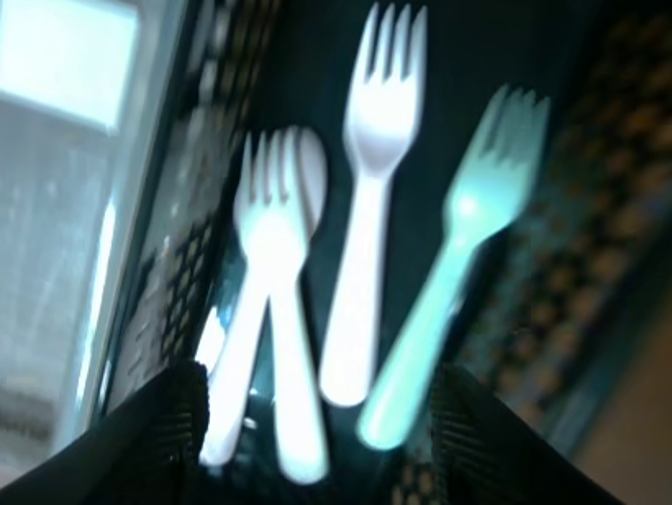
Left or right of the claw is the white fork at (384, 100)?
Right

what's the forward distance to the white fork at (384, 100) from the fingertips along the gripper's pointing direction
114 mm

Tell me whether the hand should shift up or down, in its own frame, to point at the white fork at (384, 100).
Up

